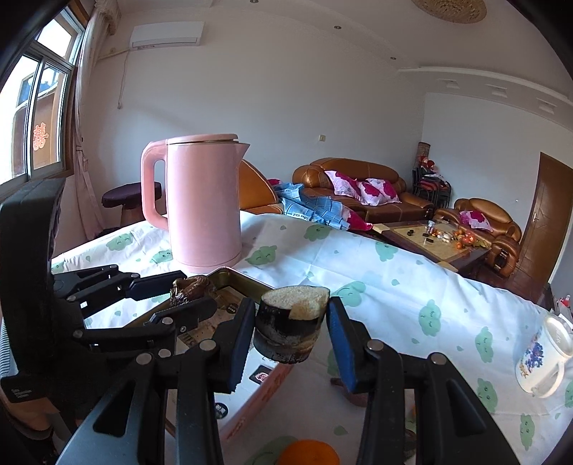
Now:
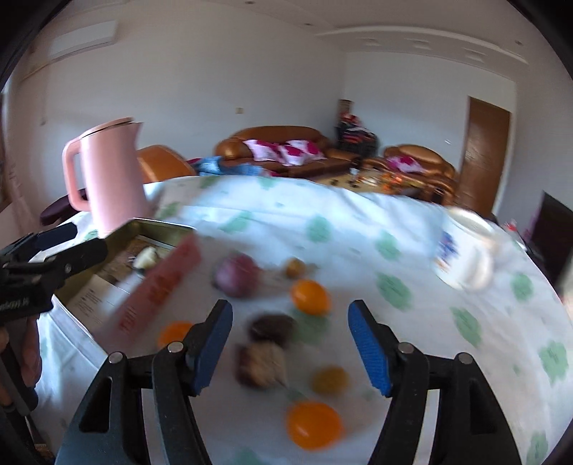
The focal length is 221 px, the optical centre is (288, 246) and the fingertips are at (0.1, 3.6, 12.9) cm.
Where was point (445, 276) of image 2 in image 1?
[523, 381]
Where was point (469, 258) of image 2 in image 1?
[549, 371]
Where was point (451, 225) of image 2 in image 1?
[545, 338]
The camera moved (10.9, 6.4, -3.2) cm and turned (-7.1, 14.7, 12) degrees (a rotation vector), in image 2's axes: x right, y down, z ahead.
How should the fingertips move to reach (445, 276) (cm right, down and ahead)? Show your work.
Match in image 1: (523, 381)
Lens distortion: too large to triangulate
Depth by eye: about 26.4 cm
Right of the camera: about 23.3 cm
Down from the camera: about 4.5 cm
Offset = (right, down, depth) - fingertips = (23.3, 4.5, 26.4) - (0.1, 3.6, 12.9) = (23.2, 0.9, 13.5) cm
Would closing now pinch that exact spot? no
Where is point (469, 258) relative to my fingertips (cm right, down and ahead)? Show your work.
Match in image 1: (549, 371)
Lens distortion: too large to triangulate
Depth by eye: about 22.3 cm
Right of the camera: about 24.4 cm
Down from the camera: about 1.7 cm
Offset = (right, down, depth) - fingertips = (24.4, 1.7, 22.3) - (0.1, 3.6, 12.9) = (24.3, -1.9, 9.4) cm
Would closing now pinch that exact spot? no
